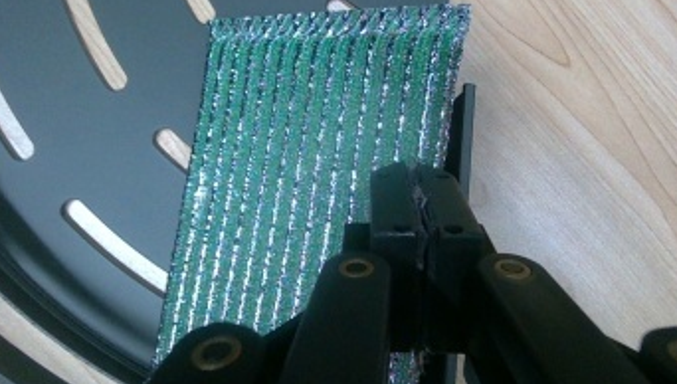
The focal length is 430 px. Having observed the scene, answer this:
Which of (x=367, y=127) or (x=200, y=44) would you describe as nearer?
(x=367, y=127)

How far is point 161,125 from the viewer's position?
16.0 cm

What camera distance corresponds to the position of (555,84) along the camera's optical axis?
165mm

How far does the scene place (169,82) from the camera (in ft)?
0.528

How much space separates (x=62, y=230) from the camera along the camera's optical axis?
0.517 ft

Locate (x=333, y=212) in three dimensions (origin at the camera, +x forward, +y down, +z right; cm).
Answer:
(12.3, 0.6, -0.1)

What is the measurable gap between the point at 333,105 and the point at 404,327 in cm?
6.8

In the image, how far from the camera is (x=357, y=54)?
12.3 cm

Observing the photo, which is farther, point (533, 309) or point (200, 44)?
point (200, 44)

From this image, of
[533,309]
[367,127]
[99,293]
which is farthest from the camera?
[99,293]

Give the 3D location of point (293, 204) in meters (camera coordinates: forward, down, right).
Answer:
(0.128, 0.004, -0.013)

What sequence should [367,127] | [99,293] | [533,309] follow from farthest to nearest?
[99,293] → [367,127] → [533,309]

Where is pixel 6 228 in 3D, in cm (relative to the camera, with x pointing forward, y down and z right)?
(15.7, 1.3, -11.5)

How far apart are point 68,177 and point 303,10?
0.343ft

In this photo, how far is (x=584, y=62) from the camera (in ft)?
0.541

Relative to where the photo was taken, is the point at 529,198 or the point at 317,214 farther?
the point at 529,198

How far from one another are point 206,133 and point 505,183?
110 mm

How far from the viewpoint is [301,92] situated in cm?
12.9

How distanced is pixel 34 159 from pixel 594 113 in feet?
0.692

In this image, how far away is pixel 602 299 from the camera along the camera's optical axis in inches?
6.38

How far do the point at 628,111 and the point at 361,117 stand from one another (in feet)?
0.390

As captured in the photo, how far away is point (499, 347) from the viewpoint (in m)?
0.062

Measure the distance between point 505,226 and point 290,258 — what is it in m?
0.086
